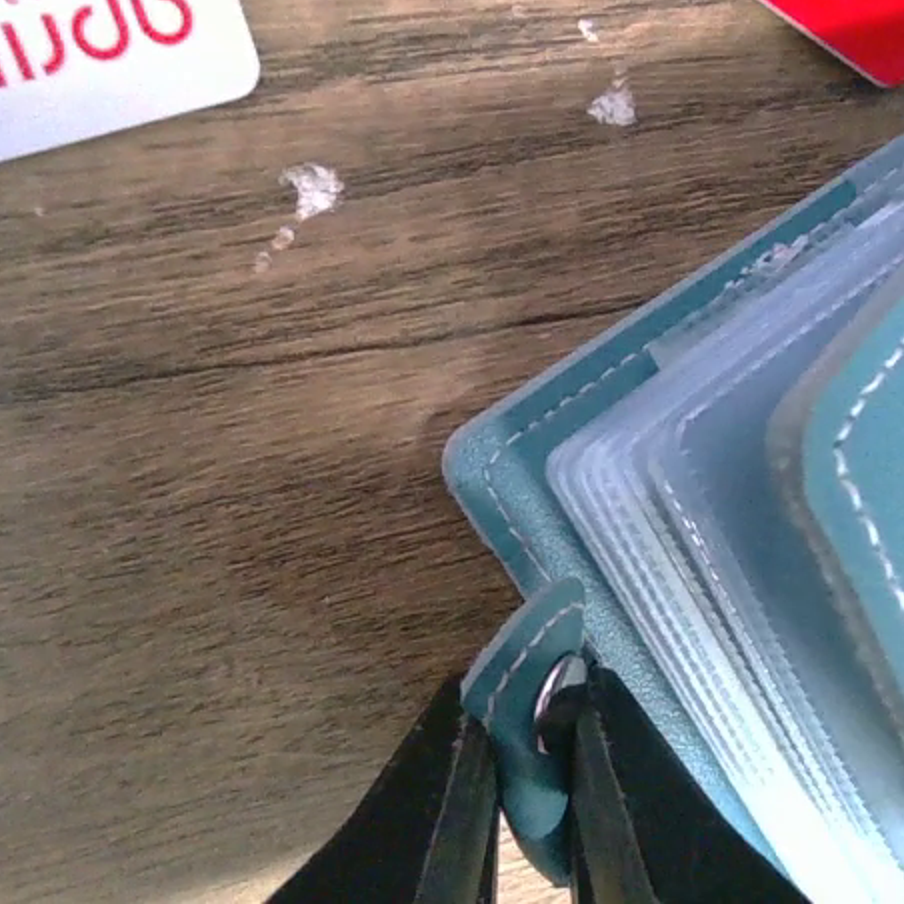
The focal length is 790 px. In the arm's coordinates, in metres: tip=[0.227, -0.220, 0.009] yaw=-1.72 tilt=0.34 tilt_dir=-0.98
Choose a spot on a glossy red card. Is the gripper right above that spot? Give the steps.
Glossy red card: at (869, 3)
Spot straight below the gripper: (533, 716)
Error right in the picture ≈ 0.039 m
Error up in the picture ≈ 0.082 m
Picture right, in the arm's axes = (cos(yaw), sin(yaw)) = (cos(-1.72), sin(-1.72)) = (-0.149, -0.989)
Picture up, in the arm's axes = (-sin(yaw), cos(yaw)) = (0.989, -0.149)
Move = error right × picture right + error up × picture up = 0.039 × (-0.149, -0.989) + 0.082 × (0.989, -0.149) = (0.075, -0.051) m
New position = tip + move = (0.227, -0.220) + (0.075, -0.051) = (0.302, -0.271) m
Distance to move = √(0.075² + (-0.051)²) = 0.091 m
Lined up (within 0.02 m)? 0.091 ≥ 0.02, so no
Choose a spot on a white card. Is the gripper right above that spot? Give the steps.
White card: at (21, 49)
Spot straight below the gripper: (533, 716)
Error right in the picture ≈ -0.046 m
Error up in the picture ≈ 0.073 m
Picture right, in the arm's axes = (cos(yaw), sin(yaw)) = (cos(-1.72), sin(-1.72)) = (-0.149, -0.989)
Picture up, in the arm's axes = (-sin(yaw), cos(yaw)) = (0.989, -0.149)
Move = error right × picture right + error up × picture up = -0.046 × (-0.149, -0.989) + 0.073 × (0.989, -0.149) = (0.079, 0.035) m
New position = tip + move = (0.227, -0.220) + (0.079, 0.035) = (0.306, -0.185) m
Distance to move = √(0.079² + 0.035²) = 0.086 m
Lined up (within 0.02 m)? 0.086 ≥ 0.02, so no
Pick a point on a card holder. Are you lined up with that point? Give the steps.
Card holder: at (723, 425)
Spot straight below the gripper: (533, 716)
Error right in the picture ≈ 0.011 m
Error up in the picture ≈ 0.040 m
Picture right, in the arm's axes = (cos(yaw), sin(yaw)) = (cos(-1.72), sin(-1.72)) = (-0.149, -0.989)
Picture up, in the arm's axes = (-sin(yaw), cos(yaw)) = (0.989, -0.149)
Move = error right × picture right + error up × picture up = 0.011 × (-0.149, -0.989) + 0.040 × (0.989, -0.149) = (0.038, -0.017) m
New position = tip + move = (0.227, -0.220) + (0.038, -0.017) = (0.265, -0.237) m
Distance to move = √(0.038² + (-0.017)²) = 0.042 m
Lined up (within 0.02 m)? 0.042 ≥ 0.02, so no
